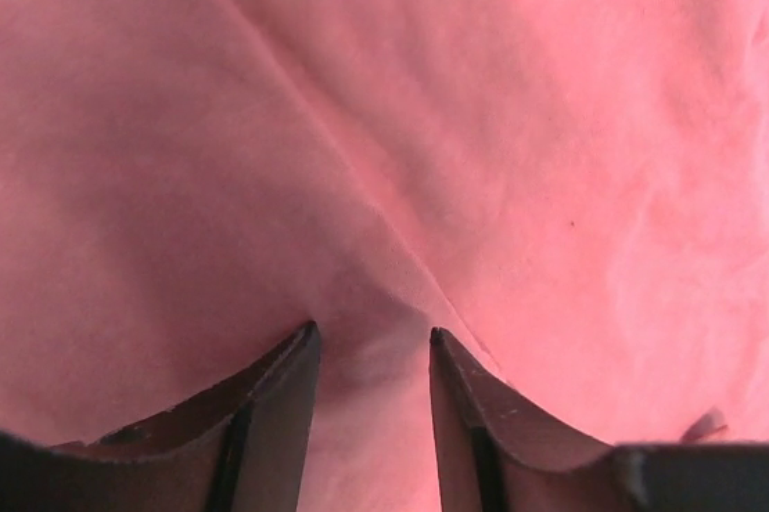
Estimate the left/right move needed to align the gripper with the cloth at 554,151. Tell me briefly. My estimate is 5.5 centimetres to the right.
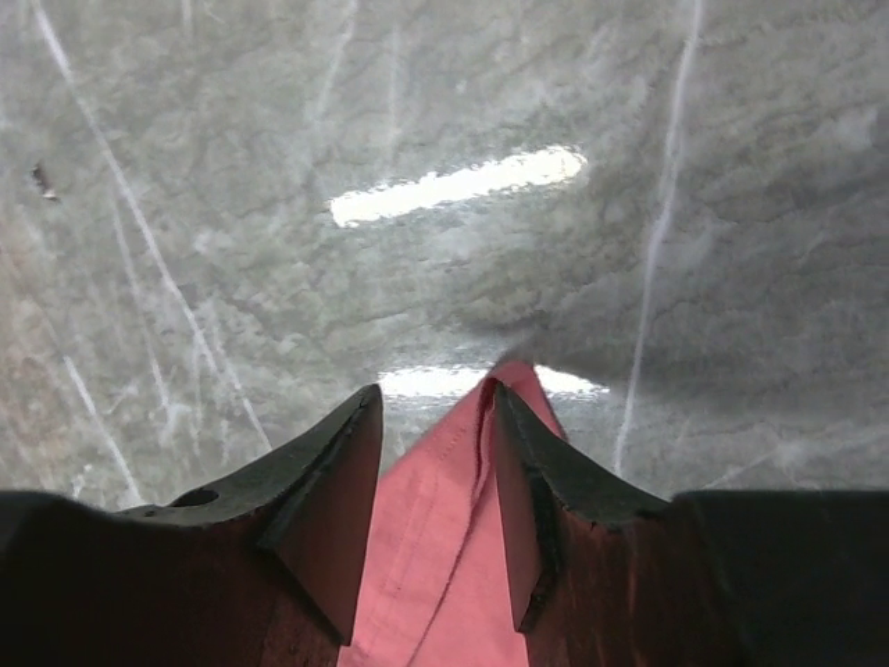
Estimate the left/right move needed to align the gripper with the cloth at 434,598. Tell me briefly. My estimate is 0.3 centimetres to the left.
